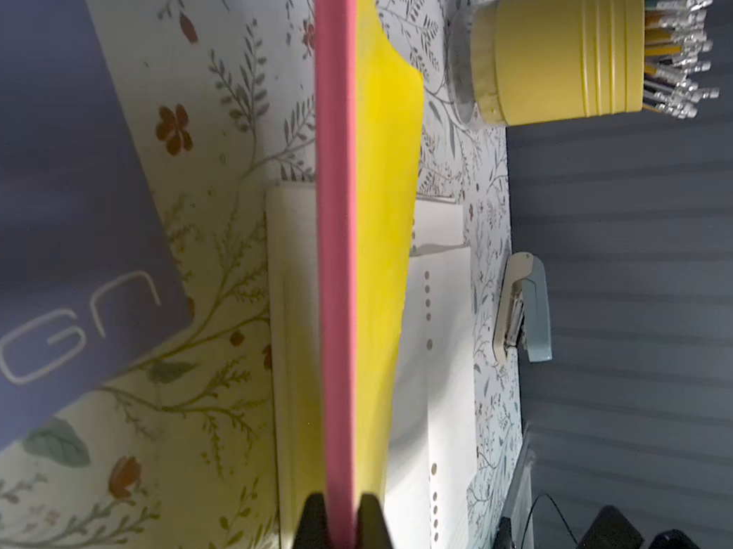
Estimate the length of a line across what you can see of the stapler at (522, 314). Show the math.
Physical size ≈ 13.1 cm
Edge pixels: (522, 252), (522, 348)
Size in pixels = 348 − 252 = 96 px
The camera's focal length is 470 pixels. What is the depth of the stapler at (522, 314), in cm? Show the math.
Distance = focal length × physical size / size in pixels = 470 × 13.1 / 96 = 64.1 cm
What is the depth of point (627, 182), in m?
0.675
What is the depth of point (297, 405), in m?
0.223
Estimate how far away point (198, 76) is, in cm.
17.9
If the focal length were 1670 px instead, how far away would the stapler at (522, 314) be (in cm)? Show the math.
Distance = focal length × physical size / size in pixels = 1670 × 13.1 / 96 = 227.9 cm
